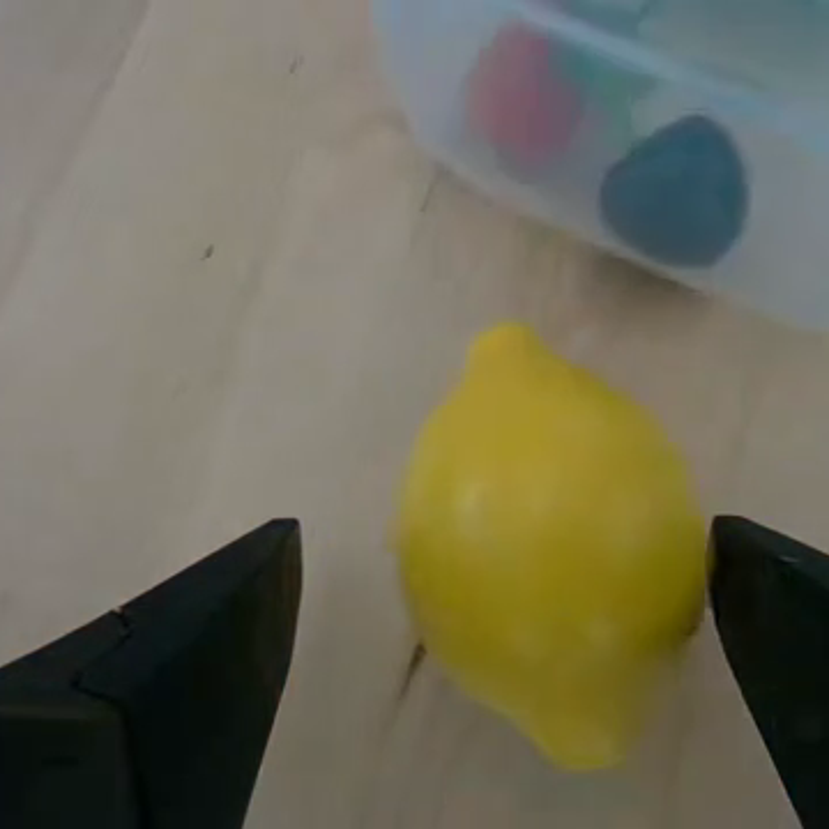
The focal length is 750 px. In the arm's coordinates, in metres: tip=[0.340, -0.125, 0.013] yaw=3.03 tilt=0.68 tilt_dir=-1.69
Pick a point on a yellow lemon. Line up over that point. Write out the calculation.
Yellow lemon: at (549, 542)
Going straight down, the gripper lands at: (485, 552)
Error right in the picture ~ 0.006 m
Error up in the picture ~ -0.002 m
Picture right, in the arm's axes = (cos(yaw), sin(yaw)) = (cos(3.03), sin(3.03)) = (-0.994, 0.111)
Picture up, in the arm's axes = (-sin(yaw), cos(yaw)) = (-0.111, -0.994)
Move = error right * picture right + error up * picture up = 0.006 * (-0.994, 0.111) + (-0.002) * (-0.111, -0.994) = (-0.006, 0.003) m
Target = tip + move = (0.340, -0.125) + (-0.006, 0.003) = (0.334, -0.122) m
Length of the move = sqrt((-0.006)**2 + 0.003**2) = 0.007 m
Lined up before moving (within 0.02 m)? 0.007 < 0.02, so yes
